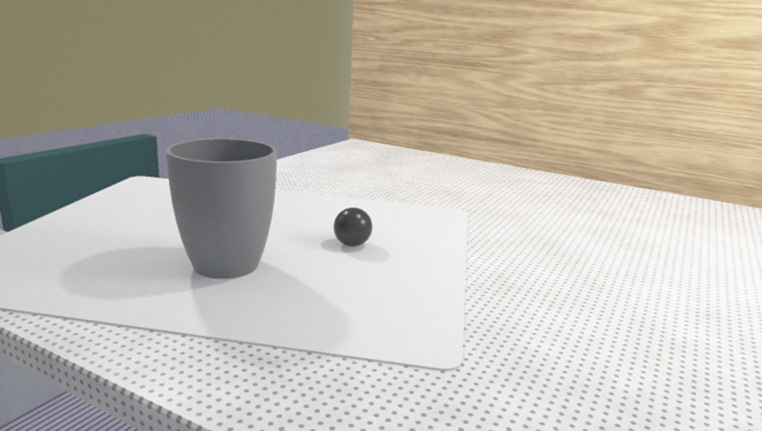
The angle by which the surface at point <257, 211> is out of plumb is 6°.
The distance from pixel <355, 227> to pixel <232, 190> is 0.15 m.
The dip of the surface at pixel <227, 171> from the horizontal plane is 89°.
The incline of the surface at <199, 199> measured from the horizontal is 86°.
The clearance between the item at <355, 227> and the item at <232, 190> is 0.08 m.
